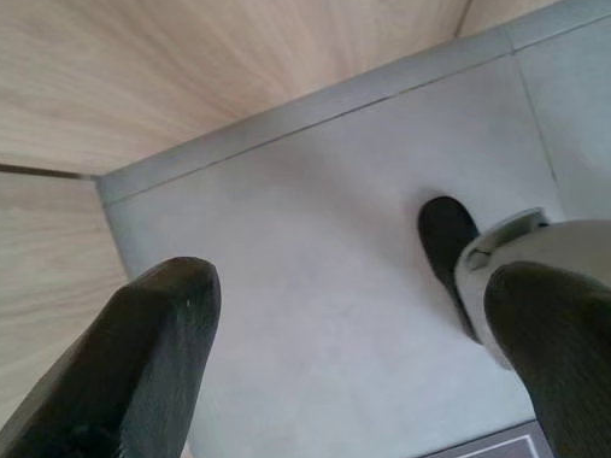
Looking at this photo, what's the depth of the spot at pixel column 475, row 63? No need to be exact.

The spot at pixel column 475, row 63 sits about 23 in away.

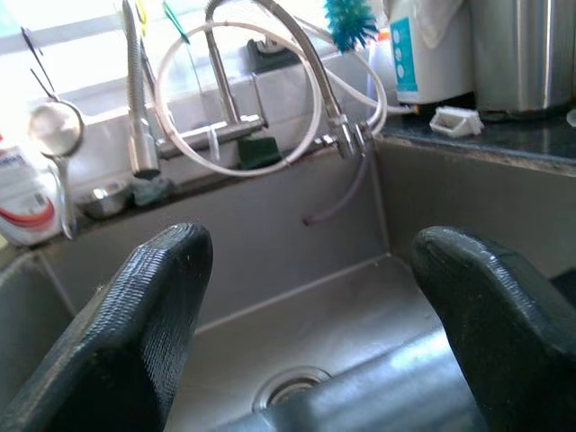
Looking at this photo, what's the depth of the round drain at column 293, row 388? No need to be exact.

The round drain at column 293, row 388 sits about 17 in away.

